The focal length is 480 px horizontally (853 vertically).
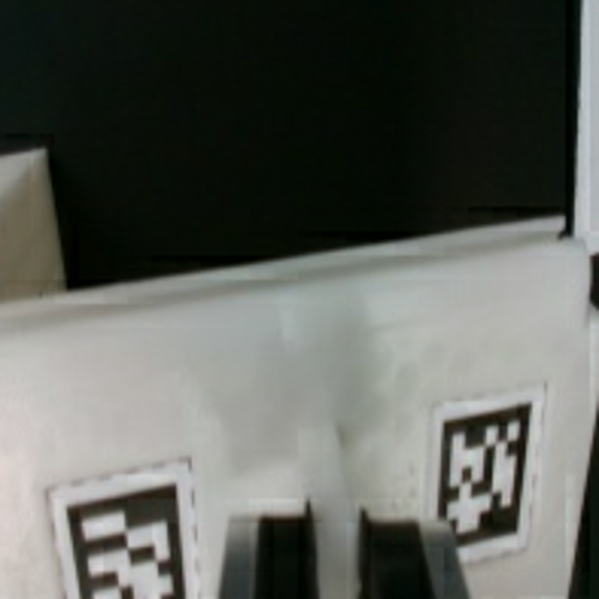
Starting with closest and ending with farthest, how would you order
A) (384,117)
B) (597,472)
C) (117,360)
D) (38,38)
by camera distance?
(117,360)
(38,38)
(384,117)
(597,472)

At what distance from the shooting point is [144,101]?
154mm

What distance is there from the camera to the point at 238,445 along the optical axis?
0.393 ft

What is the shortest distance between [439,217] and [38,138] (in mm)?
136

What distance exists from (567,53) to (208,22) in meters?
0.13

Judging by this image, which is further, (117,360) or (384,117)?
(384,117)

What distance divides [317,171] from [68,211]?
0.270ft

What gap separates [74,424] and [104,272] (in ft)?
0.19

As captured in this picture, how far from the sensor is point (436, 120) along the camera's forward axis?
170mm

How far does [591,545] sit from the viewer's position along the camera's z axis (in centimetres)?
21.8

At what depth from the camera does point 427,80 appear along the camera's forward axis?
167 millimetres

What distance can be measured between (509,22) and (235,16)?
95mm

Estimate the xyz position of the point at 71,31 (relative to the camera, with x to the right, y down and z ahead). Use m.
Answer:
(-0.069, -0.046, 0.147)

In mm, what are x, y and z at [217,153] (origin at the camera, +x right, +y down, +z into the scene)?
(-27, -27, 160)

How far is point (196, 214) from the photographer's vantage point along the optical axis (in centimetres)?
16.3

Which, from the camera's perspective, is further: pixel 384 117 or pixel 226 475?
pixel 384 117

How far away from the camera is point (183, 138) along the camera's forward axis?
158 mm

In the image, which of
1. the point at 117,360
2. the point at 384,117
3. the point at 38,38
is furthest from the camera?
the point at 384,117

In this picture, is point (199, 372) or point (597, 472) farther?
point (597, 472)

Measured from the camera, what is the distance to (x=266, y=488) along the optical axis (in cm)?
12.4

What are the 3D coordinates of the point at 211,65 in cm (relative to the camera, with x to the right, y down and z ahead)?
(-2.8, -4.2, 15.5)

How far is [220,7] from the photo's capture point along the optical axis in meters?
0.15

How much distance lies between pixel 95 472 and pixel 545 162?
0.16 metres
